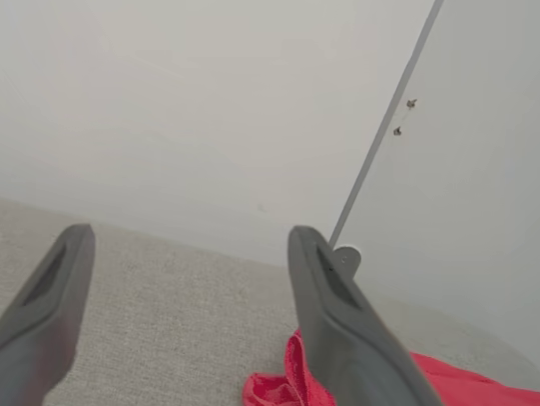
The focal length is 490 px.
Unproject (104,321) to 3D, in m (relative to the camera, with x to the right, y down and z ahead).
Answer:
(-0.107, 0.077, 0.315)

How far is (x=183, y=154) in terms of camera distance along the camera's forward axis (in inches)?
22.94

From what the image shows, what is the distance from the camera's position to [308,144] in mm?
592

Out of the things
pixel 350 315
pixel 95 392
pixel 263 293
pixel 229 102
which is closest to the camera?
pixel 350 315

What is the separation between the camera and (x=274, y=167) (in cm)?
60.3

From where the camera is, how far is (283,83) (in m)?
0.552

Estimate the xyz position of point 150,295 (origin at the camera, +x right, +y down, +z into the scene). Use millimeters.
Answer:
(-87, 67, 354)

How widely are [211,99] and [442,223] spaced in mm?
362

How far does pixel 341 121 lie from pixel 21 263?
38.4cm

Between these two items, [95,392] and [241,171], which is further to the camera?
[241,171]

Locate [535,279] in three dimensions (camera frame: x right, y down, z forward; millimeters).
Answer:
(364, 104, 767)

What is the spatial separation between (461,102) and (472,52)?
0.200 ft

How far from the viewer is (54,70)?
0.515 meters

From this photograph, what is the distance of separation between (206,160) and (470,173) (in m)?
0.340

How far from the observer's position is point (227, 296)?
384 millimetres

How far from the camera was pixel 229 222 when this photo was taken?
25.08 inches

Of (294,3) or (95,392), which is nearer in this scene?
(95,392)

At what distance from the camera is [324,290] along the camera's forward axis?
89mm

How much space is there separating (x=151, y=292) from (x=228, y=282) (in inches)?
2.69

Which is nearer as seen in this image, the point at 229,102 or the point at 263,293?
the point at 263,293

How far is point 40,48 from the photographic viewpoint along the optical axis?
50.2 centimetres

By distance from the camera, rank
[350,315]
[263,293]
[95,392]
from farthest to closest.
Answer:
[263,293], [95,392], [350,315]
